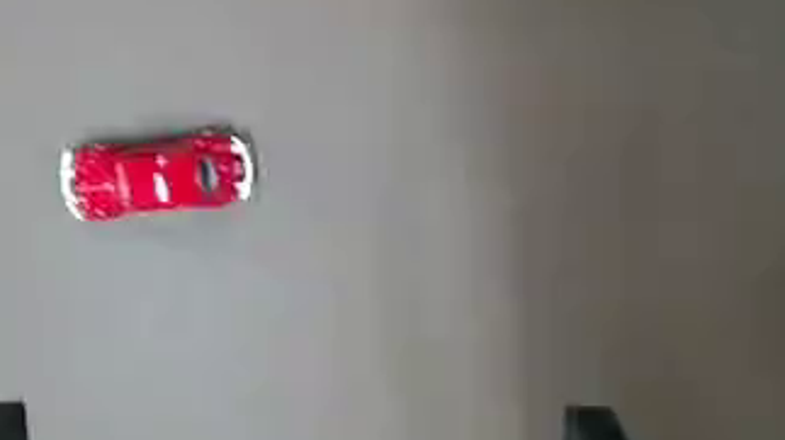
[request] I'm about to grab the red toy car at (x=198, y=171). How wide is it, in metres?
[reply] 0.042 m.
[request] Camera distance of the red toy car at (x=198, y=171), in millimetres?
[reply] 574 mm.
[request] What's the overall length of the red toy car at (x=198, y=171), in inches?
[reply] 4.7 in.
